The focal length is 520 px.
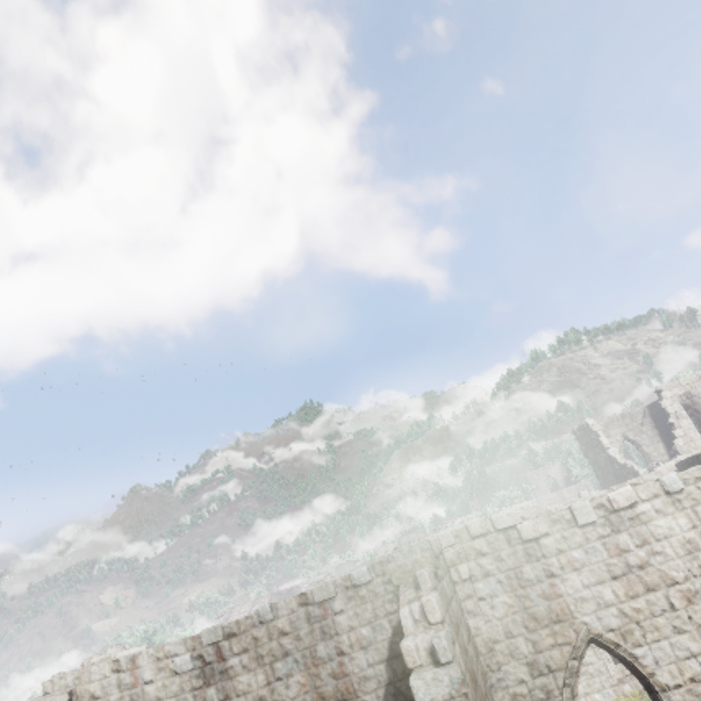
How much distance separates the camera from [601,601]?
10949mm

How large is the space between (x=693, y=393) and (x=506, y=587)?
15.6m

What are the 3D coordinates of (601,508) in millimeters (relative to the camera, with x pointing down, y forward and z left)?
(3546, 11586, -5566)

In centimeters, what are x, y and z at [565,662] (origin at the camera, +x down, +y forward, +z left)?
(648, 1071, -444)

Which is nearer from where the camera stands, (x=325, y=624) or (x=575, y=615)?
(x=575, y=615)

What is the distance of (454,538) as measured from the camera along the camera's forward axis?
39.8ft

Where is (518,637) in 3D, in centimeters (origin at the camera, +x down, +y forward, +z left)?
(616, 1106, -357)

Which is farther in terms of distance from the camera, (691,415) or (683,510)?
(691,415)

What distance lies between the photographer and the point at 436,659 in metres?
7.46

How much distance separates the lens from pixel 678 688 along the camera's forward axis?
10242mm

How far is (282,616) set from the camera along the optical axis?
40.5 ft

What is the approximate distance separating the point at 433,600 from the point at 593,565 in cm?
527

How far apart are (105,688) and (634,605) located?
40.6 ft

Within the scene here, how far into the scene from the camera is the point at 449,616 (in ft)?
28.6

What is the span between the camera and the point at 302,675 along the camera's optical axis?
11.8m

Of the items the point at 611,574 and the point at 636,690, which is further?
the point at 636,690

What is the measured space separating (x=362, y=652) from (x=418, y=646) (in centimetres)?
471

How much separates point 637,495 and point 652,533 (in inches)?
31.6

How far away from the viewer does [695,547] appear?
1094cm

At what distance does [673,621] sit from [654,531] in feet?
5.71

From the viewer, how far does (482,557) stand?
1181cm

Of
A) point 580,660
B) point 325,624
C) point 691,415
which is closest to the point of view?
point 580,660

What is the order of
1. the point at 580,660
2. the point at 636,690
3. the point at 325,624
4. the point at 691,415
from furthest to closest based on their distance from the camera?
the point at 691,415 → the point at 636,690 → the point at 325,624 → the point at 580,660
